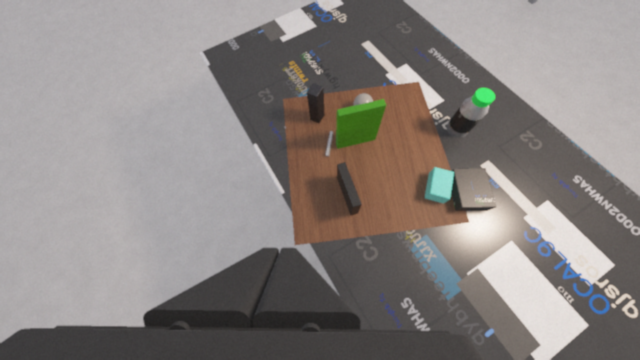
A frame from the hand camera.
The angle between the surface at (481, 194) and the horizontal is 0°.
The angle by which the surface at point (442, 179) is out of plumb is 90°.
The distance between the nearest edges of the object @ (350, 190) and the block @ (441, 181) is 123 mm.
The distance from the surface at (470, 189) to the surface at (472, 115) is 128 mm.
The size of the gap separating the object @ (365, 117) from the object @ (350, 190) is 58 mm.
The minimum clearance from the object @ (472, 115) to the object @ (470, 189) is 78 mm.
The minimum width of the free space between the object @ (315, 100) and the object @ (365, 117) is 59 mm.
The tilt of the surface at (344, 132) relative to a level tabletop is 90°.
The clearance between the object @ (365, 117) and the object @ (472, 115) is 146 mm.
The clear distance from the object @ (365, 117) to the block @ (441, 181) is 119 mm.
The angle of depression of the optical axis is 68°.
